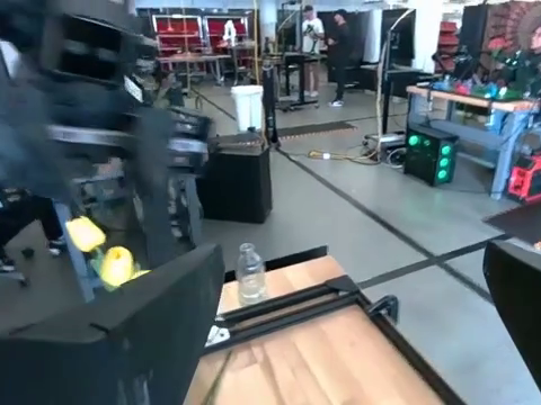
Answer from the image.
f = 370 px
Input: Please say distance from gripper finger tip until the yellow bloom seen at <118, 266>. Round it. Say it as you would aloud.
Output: thirty-seven centimetres
